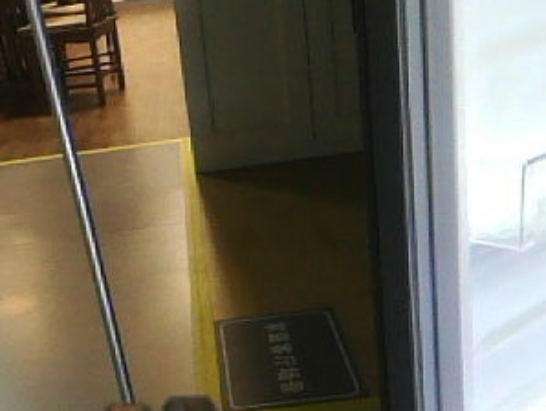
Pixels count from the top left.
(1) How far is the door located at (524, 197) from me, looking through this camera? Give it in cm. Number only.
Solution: 83
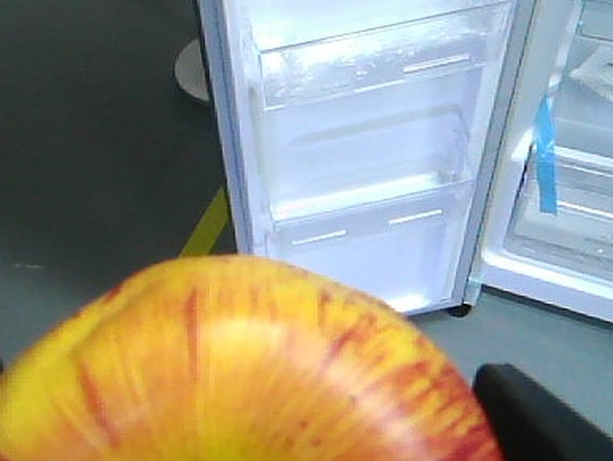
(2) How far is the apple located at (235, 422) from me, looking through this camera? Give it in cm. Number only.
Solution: 9
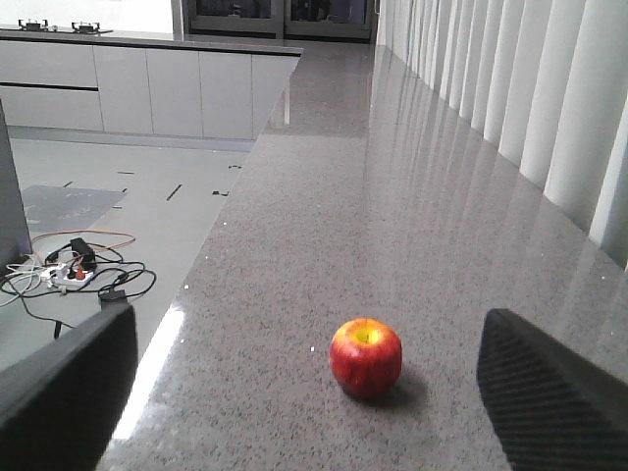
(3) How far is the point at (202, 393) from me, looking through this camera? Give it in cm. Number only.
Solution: 48
